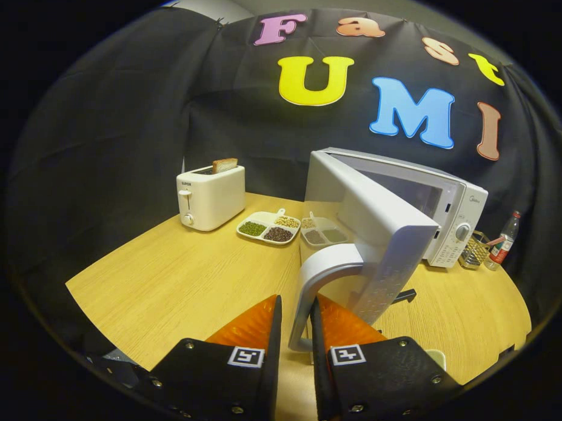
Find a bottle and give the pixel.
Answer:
[509, 236]

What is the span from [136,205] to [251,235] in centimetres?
59.3

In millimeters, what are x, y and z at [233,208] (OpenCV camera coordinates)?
(-150, -7, 610)

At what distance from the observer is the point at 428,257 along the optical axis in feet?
1.220

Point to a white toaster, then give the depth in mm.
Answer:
[210, 197], 490 mm

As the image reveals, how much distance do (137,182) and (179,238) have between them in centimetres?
45.6

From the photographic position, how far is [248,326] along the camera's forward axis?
92mm

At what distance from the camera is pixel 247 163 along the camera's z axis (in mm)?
863

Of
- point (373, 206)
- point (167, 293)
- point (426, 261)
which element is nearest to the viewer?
point (373, 206)

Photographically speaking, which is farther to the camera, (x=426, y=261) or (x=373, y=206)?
(x=426, y=261)

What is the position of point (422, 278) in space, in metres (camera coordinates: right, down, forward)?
(0.303, 0.166, 0.323)

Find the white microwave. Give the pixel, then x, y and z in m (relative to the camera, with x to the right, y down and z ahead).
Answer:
[441, 205], at (0.343, -0.018, 0.325)

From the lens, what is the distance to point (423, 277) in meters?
0.329

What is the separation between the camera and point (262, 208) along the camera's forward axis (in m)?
0.712

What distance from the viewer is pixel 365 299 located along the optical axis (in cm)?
10.5

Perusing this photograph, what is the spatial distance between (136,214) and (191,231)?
1.407 feet

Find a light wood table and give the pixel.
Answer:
(174, 277)

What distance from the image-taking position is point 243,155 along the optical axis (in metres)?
0.855

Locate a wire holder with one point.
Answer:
(475, 250)

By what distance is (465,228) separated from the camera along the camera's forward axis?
0.292 m

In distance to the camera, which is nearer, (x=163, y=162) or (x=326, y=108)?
(x=326, y=108)

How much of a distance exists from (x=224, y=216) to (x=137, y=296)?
0.363m
